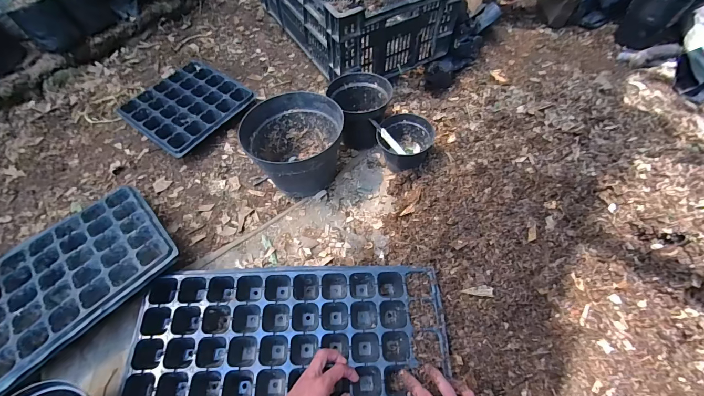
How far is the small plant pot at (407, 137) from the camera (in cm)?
77.6
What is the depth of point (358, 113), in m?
0.756
